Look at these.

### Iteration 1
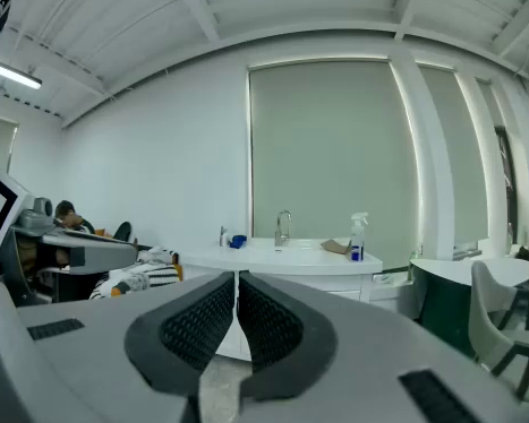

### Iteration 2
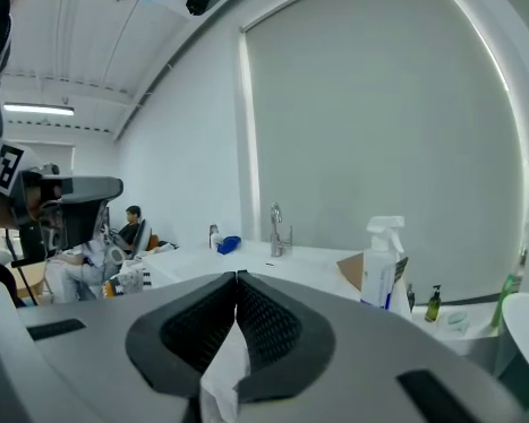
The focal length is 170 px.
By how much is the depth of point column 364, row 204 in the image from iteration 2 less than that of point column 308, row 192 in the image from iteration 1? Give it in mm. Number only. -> 632
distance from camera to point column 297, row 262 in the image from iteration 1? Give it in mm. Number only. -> 872
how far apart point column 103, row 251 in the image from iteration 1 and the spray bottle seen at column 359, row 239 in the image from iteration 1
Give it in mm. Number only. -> 934
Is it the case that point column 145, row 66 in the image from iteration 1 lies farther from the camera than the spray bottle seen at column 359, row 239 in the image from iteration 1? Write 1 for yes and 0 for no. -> 1
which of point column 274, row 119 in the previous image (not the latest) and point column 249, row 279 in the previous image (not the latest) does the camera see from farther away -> point column 274, row 119 in the previous image (not the latest)
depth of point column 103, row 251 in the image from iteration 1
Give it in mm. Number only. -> 129
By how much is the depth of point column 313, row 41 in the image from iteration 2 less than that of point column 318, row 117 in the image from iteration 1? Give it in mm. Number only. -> 642
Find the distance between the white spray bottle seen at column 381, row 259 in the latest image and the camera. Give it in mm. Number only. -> 277
